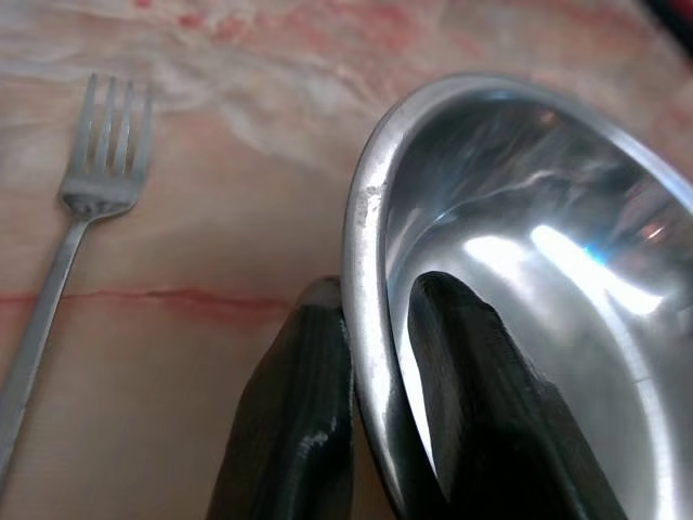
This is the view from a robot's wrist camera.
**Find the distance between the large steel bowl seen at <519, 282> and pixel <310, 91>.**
About 123 mm

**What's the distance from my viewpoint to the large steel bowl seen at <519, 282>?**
About 171 mm

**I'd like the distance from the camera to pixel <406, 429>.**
About 69 mm

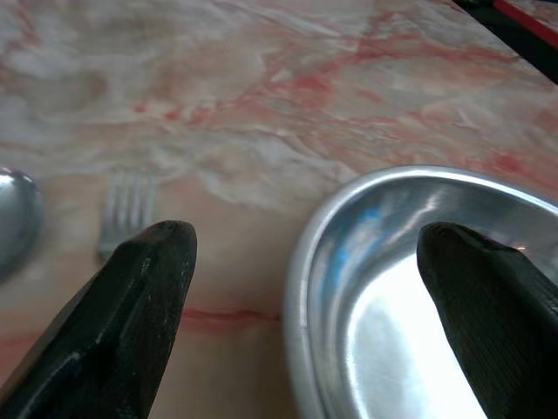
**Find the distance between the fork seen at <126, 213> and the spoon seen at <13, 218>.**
About 45 mm

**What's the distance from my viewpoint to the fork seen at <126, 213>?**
About 174 mm

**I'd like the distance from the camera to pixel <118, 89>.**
About 252 mm

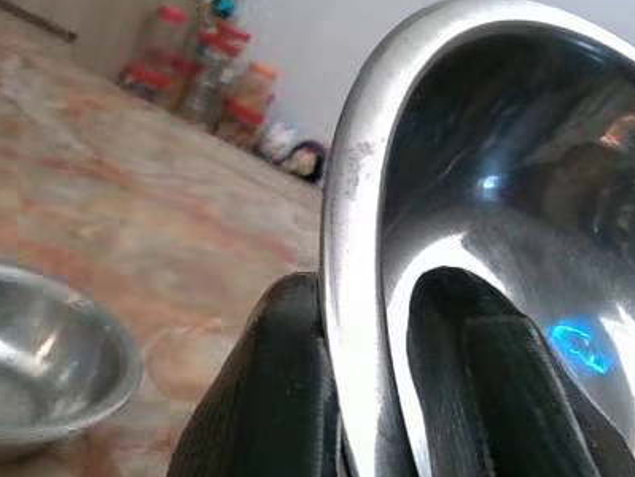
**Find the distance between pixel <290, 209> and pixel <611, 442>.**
About 768 mm

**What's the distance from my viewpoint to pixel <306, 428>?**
About 60 mm

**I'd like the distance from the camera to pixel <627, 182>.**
About 172 mm

